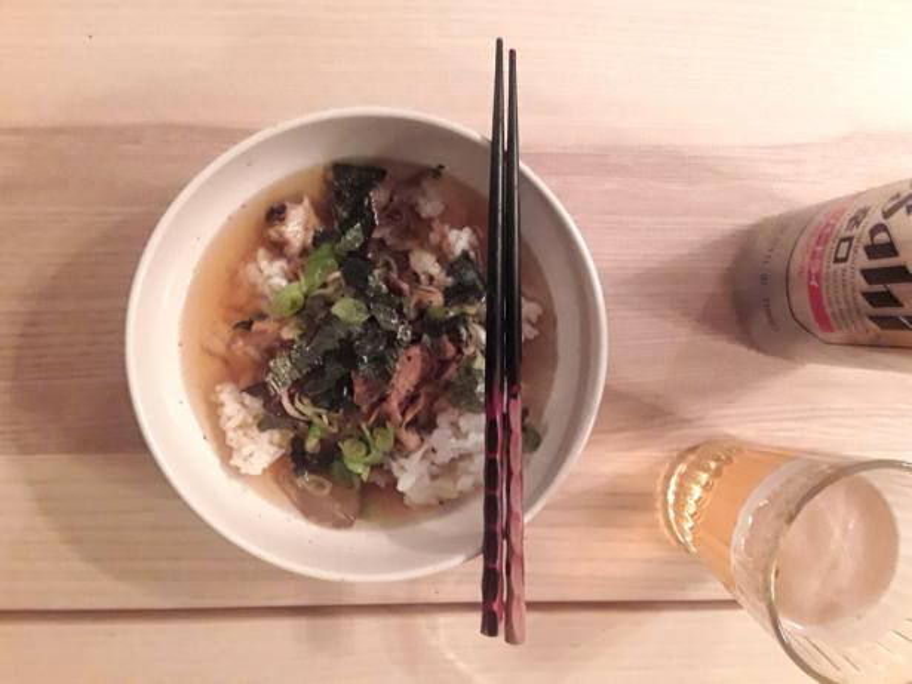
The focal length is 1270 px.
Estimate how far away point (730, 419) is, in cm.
56.0
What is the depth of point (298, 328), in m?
0.533
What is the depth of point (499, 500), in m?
0.461
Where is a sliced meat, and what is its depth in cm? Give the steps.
Pixel: (407, 380)
Endpoints: (389, 419), (423, 344)
Span in pixels = sqrt((423 - 389)**2 + (419 - 344)**2) = 82 px
Physical span ~ 3.4 cm
Depth = focal length * physical span / span in pixels = 1270 * 3.4 / 82 = 52.7 cm
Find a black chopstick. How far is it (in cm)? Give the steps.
Pixel: (496, 377)
Endpoints: (491, 635), (500, 43)
Span in pixels = sqrt((500 - 491)**2 + (635 - 43)**2) = 592 px
Physical span ~ 21.4 cm
Depth = focal length * physical span / span in pixels = 1270 * 21.4 / 592 = 45.9 cm
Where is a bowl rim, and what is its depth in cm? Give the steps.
Pixel: (254, 143)
Endpoints: (125, 330), (605, 339)
Span in pixels = sqrt((605 - 125)**2 + (339 - 330)**2) = 480 px
Physical span ~ 18.6 cm
Depth = focal length * physical span / span in pixels = 1270 * 18.6 / 480 = 49.2 cm
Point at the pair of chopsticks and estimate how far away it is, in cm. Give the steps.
Pixel: (504, 373)
Endpoints: (500, 39), (509, 640)
Span in pixels = sqrt((509 - 500)**2 + (640 - 39)**2) = 601 px
Physical span ~ 22.1 cm
Depth = focal length * physical span / span in pixels = 1270 * 22.1 / 601 = 46.7 cm
